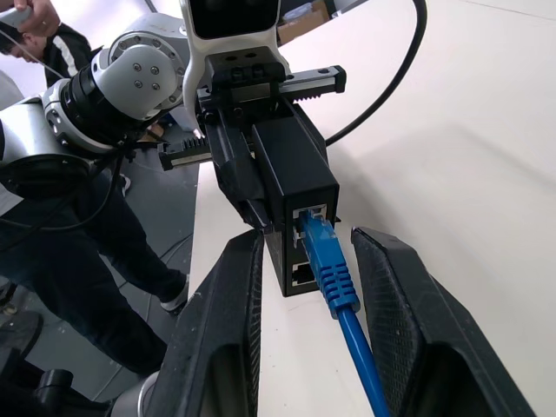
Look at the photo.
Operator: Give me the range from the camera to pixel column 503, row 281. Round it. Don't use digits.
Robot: seventeen centimetres
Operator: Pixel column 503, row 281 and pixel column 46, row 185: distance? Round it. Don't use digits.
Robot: thirty-one centimetres
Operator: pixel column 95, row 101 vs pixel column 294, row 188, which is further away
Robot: pixel column 95, row 101
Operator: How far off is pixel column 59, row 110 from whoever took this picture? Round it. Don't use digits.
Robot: twenty-four centimetres
